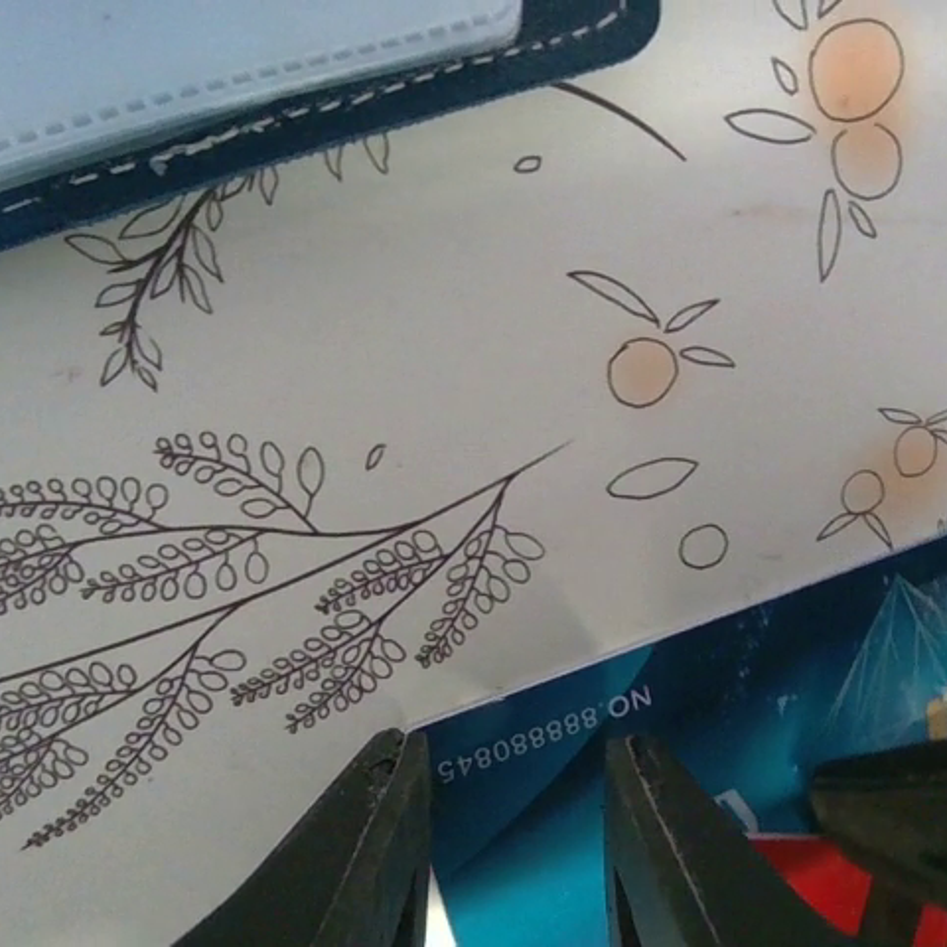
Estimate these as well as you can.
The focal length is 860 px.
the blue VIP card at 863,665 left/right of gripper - Right
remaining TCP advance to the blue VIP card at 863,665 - 2.0 centimeters
